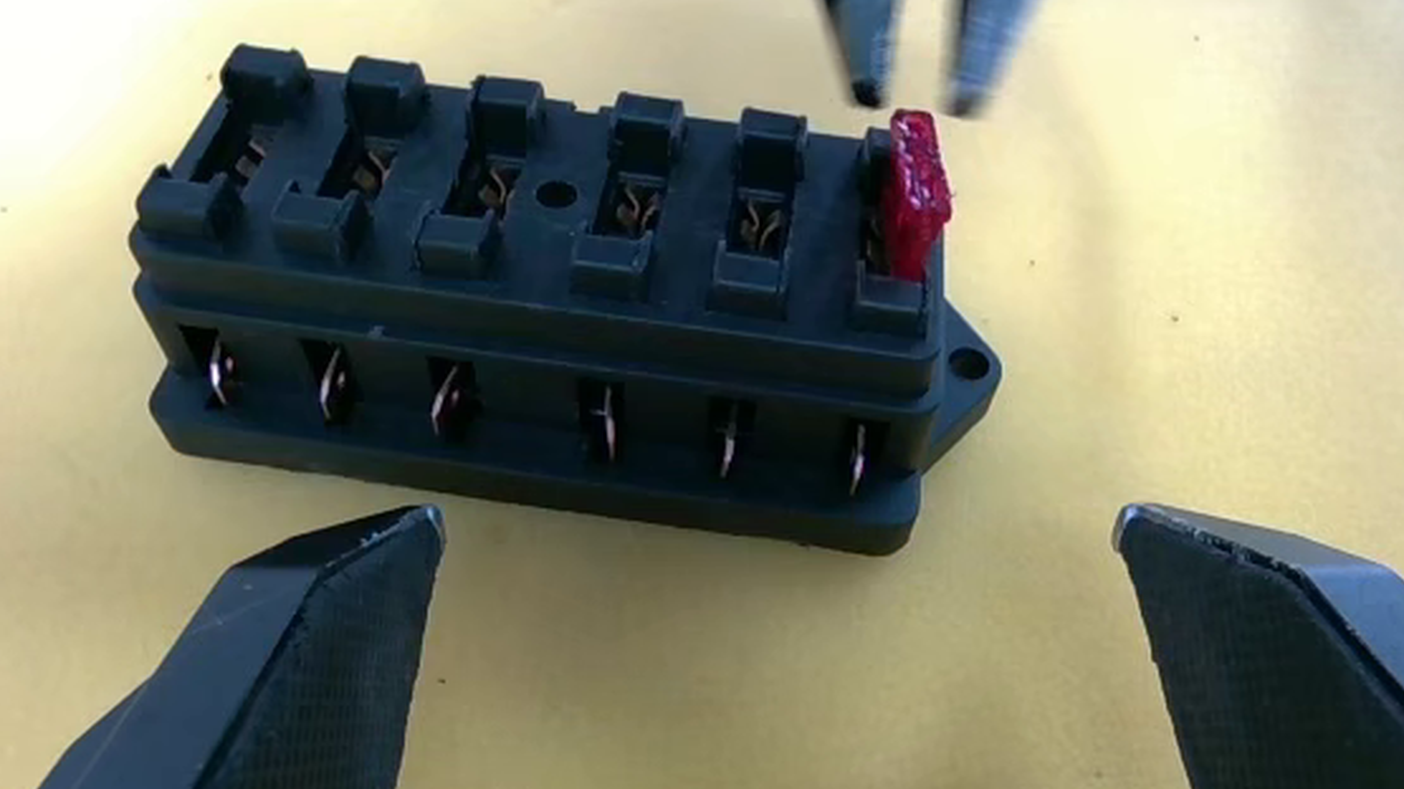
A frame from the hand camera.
width of the small black plastic fuse box in scene (mm): 51
the small black plastic fuse box end-to-end length (mm): 108
the red translucent blade fuse longest dimension (mm): 20
